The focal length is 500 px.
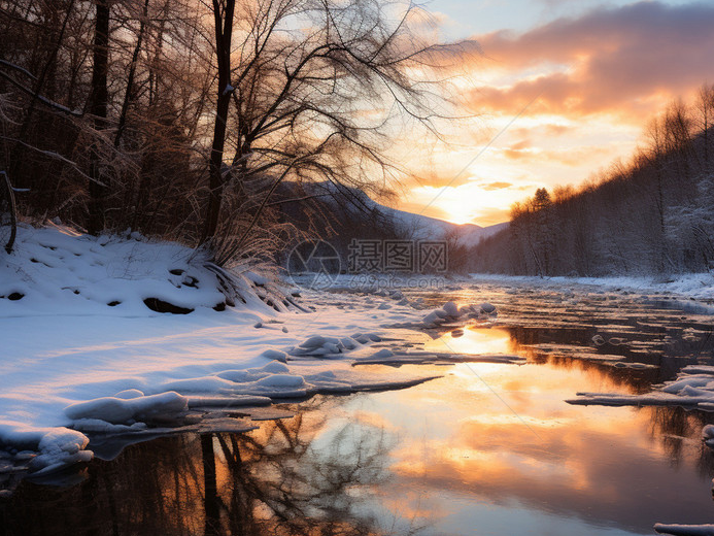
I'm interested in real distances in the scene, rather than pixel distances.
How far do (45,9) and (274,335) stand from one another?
234 inches

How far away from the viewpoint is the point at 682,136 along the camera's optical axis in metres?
43.5

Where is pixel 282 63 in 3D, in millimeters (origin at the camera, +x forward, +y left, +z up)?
(10218, 1497, 4138)

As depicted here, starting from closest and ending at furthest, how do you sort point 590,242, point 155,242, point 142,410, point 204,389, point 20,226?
point 142,410, point 204,389, point 20,226, point 155,242, point 590,242

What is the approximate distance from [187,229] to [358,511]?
9904mm

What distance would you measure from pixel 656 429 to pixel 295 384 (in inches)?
124

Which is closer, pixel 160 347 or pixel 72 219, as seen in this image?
pixel 160 347

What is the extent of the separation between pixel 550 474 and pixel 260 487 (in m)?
1.68

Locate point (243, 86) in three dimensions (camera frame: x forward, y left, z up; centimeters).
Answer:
(1050, 235, 378)

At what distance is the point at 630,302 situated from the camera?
1945cm

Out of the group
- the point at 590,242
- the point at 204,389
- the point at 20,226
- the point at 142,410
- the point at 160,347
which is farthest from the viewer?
the point at 590,242

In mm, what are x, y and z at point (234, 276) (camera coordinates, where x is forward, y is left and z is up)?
(9372, 2264, -163)

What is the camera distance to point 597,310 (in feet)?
51.0

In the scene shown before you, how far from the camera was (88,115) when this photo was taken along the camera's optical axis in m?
7.53

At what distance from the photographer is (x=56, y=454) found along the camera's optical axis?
10.0 feet

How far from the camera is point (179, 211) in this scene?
1121 centimetres

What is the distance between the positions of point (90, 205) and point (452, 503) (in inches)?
351

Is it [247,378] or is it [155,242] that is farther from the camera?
[155,242]

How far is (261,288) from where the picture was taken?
35.3 feet

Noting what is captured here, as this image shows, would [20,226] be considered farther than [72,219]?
No

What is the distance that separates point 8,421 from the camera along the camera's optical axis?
339 cm

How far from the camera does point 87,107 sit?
7.86 metres

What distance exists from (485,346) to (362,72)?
553 cm
